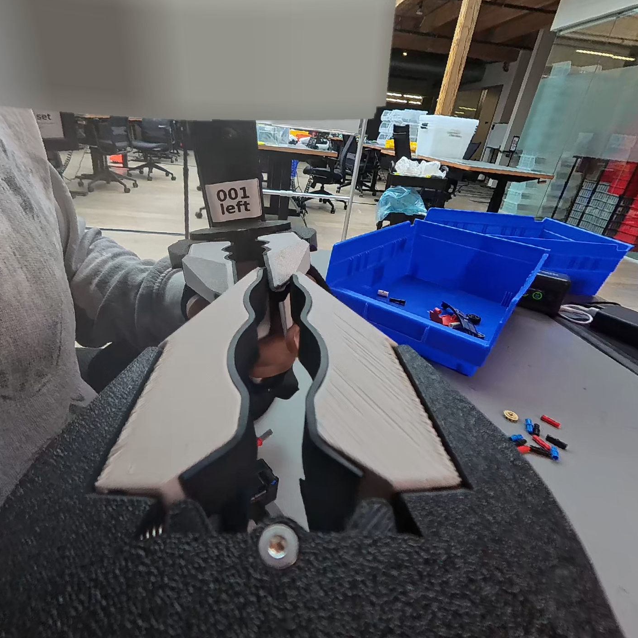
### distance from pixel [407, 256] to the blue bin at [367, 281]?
15.2 cm

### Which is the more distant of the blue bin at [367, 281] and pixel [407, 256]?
Pixel [407, 256]

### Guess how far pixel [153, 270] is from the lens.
32.5 cm

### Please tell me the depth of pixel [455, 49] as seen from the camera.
481.1 cm

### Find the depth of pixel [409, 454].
7.1 cm

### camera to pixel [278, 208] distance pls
327.9 cm

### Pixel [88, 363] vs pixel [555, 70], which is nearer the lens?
Pixel [88, 363]

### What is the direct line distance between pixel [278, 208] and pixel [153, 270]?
311.4 cm

